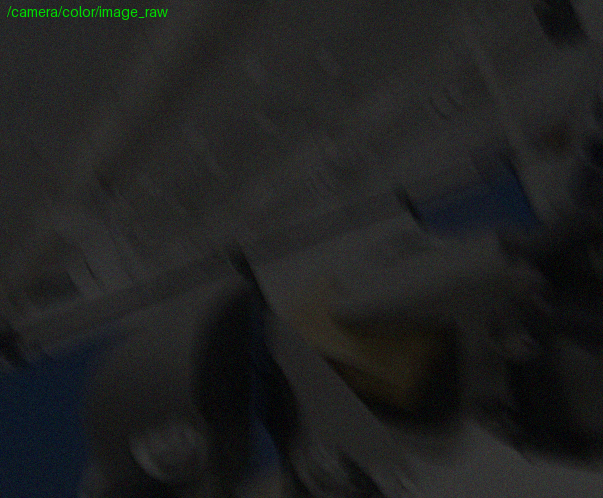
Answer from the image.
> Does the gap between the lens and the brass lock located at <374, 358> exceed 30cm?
No
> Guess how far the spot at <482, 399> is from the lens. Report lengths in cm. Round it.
18cm
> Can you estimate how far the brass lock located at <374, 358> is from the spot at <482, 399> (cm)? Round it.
4cm
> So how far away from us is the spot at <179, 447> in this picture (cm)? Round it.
9cm
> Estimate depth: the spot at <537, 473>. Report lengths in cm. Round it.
59cm
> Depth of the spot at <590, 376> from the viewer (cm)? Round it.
15cm
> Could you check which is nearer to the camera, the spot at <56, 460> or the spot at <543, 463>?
The spot at <543, 463>
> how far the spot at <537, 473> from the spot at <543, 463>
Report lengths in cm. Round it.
2cm
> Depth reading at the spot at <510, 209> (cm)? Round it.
441cm
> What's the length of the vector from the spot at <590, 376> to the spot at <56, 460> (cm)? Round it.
220cm
